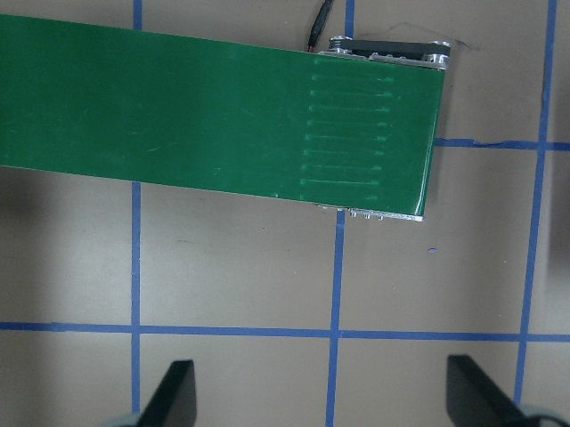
Operator: In this picture, how far from the camera is the spot at 52,163? Report lengths in cm.
Robot: 41.2 cm.
Operator: In this picture, how far from the camera is the spot at 209,52? Report lengths in cm.
Robot: 41.0 cm.
Operator: In this picture, how far from the camera is the spot at 14,396? Report lengths in cm.
Robot: 51.0 cm.
Operator: In this picture, how far from the camera is the spot at 365,180? Report lengths in cm.
Robot: 42.3 cm.
Operator: In this picture, how far from the camera is the spot at 357,61? Report lengths in cm.
Robot: 41.2 cm.
Operator: In this picture, how far from the camera is the spot at 12,116? Report lengths in cm.
Robot: 40.9 cm.
Operator: What's the spatial distance between the spot at 209,52 and the spot at 357,61? Report lengths in cm.
Robot: 14.8 cm.
